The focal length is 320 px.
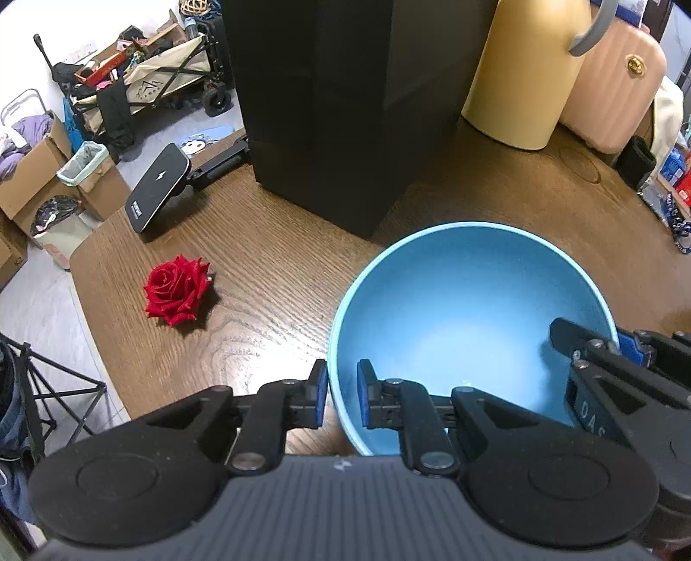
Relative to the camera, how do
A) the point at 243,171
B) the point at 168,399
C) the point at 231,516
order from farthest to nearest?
the point at 243,171 > the point at 168,399 > the point at 231,516

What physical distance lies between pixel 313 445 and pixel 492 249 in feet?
0.566

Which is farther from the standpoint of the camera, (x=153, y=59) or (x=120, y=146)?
(x=120, y=146)

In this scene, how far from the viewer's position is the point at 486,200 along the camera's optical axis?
30.4 centimetres

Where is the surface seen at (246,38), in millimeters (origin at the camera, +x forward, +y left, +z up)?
(154, 62, 159)

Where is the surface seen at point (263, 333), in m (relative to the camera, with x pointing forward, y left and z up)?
(0.239, 0.061, -0.036)

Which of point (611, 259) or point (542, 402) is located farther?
point (611, 259)

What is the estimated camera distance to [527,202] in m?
0.307

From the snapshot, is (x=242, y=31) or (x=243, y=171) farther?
(x=243, y=171)

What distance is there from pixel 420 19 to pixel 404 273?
0.150m

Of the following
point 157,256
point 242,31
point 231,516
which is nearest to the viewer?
point 231,516

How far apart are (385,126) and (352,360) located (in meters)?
0.136

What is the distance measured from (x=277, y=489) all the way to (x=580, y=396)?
109 mm

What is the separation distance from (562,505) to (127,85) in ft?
6.073

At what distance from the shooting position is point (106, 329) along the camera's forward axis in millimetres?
236

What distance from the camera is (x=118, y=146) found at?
51.46 inches

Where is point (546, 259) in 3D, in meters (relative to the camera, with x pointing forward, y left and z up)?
(0.158, -0.117, 0.016)

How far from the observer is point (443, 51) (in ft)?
0.589

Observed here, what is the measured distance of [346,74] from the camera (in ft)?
0.495

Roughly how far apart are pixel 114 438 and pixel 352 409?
0.107m

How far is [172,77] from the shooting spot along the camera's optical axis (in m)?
1.215

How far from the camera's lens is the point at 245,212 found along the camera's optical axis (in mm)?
293

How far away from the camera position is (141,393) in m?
0.212
